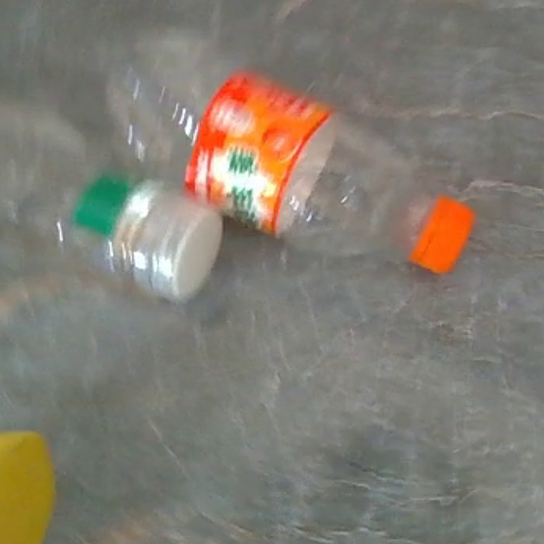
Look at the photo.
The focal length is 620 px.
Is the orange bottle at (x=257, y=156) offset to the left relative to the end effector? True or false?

True.

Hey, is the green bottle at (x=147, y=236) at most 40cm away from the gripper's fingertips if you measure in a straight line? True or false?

True.

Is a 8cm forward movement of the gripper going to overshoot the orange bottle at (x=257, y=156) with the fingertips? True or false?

False.

